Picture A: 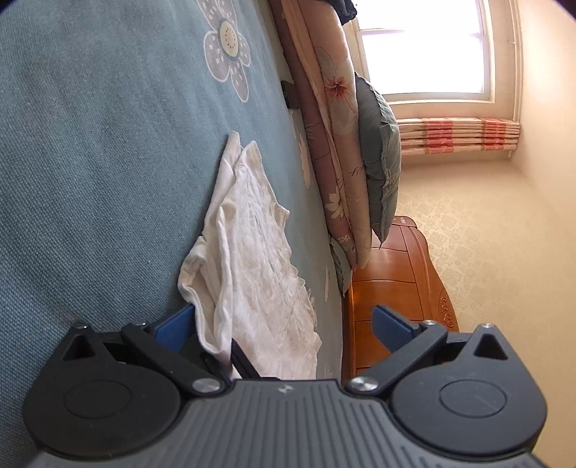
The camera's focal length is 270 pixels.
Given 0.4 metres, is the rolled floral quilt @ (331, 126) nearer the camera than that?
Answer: No.
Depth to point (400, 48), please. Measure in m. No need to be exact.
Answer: 1.8 metres.
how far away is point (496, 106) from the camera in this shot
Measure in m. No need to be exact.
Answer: 1.8 metres.
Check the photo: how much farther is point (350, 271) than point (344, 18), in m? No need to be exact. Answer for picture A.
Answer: 0.7 metres.
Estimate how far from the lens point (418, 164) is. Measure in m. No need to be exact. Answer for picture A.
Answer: 2.4 metres.
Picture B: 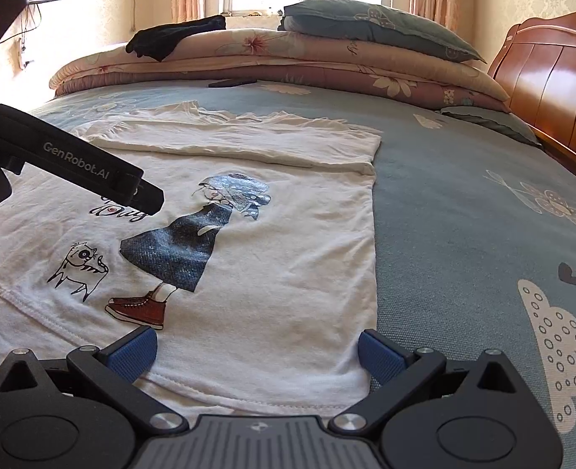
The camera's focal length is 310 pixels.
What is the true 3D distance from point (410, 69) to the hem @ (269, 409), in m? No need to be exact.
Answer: 1.1 metres.
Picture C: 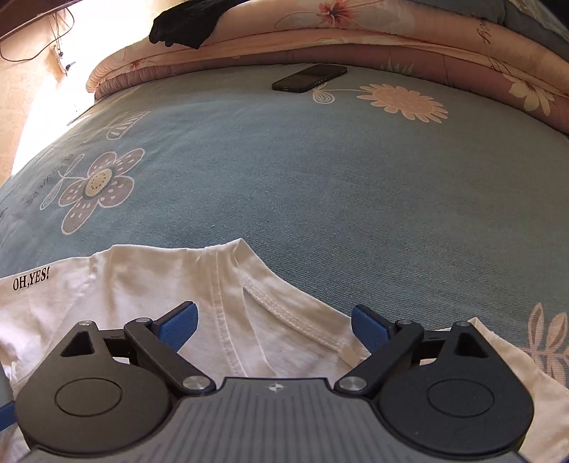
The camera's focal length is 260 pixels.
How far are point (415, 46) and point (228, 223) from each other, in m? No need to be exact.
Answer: 0.5 metres.
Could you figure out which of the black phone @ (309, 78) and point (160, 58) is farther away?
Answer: Point (160, 58).
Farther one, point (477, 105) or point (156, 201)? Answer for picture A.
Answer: Point (477, 105).
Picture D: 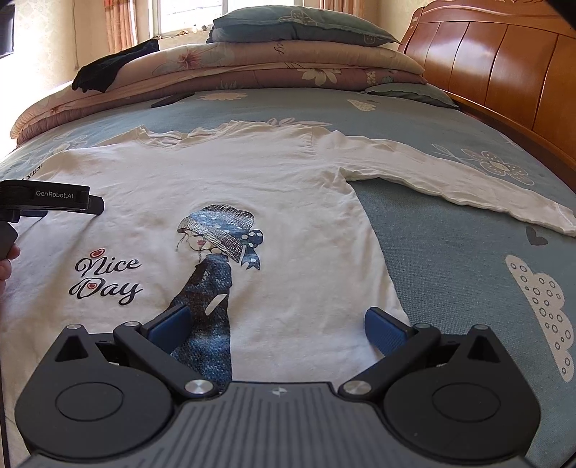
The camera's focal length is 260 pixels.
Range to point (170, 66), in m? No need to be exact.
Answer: 0.8 metres.
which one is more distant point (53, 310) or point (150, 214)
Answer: Point (150, 214).
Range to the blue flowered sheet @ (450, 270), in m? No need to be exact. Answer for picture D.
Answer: 0.2 metres.
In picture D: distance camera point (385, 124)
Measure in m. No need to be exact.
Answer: 0.5 metres.
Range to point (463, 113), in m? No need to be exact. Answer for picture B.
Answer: 0.9 metres.
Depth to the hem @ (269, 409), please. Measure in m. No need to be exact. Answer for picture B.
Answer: 0.1 metres.
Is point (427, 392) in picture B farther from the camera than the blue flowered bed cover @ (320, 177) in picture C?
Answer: No.
